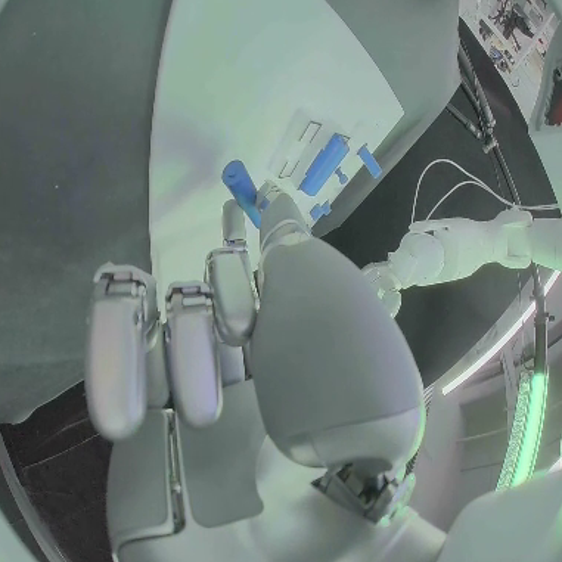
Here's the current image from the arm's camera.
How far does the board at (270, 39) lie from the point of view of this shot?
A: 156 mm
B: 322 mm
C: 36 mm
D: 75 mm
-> D
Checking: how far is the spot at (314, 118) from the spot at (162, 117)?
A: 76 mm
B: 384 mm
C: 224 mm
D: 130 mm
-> D
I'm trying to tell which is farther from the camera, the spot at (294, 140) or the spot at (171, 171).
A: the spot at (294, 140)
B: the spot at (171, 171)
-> A
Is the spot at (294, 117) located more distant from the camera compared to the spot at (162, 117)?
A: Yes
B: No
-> A
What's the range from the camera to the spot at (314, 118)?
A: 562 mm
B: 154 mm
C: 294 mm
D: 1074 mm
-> B
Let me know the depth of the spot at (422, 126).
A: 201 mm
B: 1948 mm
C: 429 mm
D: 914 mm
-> C
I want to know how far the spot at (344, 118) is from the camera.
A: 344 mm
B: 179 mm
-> B
